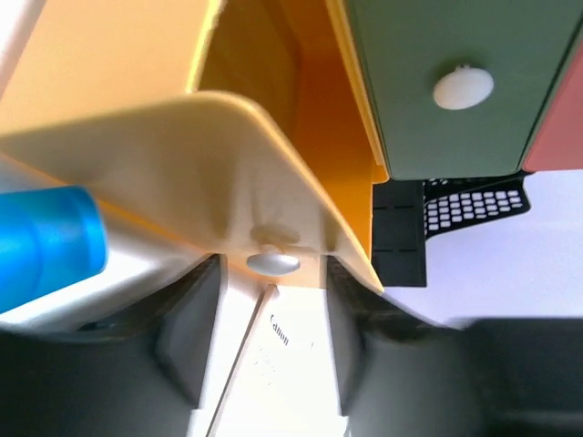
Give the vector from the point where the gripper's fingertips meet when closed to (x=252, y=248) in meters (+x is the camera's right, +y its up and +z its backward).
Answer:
(-0.008, 0.006, 0.000)

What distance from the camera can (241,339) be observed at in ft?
0.642

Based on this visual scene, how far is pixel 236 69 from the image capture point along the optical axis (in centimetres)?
19.3

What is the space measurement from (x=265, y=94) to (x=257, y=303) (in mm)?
131

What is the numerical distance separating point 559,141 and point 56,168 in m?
0.213

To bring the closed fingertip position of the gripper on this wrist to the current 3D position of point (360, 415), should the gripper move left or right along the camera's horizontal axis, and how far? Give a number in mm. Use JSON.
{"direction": "right", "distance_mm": 22}

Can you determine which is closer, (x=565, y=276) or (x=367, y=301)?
(x=367, y=301)

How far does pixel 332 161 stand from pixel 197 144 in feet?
0.610

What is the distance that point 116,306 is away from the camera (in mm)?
120

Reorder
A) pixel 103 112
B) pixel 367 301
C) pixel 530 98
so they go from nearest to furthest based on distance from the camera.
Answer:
1. pixel 103 112
2. pixel 367 301
3. pixel 530 98

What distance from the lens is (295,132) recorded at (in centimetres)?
26.9

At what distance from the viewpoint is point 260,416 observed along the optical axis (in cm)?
20.3

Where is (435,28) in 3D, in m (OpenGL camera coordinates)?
(0.051, 0.065, -0.119)

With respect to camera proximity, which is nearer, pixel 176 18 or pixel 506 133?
pixel 176 18

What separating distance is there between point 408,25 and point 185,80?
9.1cm

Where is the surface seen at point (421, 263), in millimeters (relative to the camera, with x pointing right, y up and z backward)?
(206, -63, -539)

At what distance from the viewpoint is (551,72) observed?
133mm

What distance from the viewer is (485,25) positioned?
0.116 meters

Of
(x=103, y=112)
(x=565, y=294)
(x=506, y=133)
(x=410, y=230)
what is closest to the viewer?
(x=103, y=112)

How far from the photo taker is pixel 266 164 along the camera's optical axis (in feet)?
0.266

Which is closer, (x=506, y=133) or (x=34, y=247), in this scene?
(x=34, y=247)

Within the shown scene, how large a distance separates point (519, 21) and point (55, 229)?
150 millimetres

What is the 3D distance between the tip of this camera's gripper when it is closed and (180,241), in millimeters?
39

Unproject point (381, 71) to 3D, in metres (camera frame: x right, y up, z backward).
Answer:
(0.038, 0.059, -0.140)

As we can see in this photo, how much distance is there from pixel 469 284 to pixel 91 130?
2.675 ft

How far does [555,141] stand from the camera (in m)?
0.174

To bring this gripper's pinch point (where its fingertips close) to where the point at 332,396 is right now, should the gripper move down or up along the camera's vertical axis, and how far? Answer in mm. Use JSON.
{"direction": "down", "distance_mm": 121}
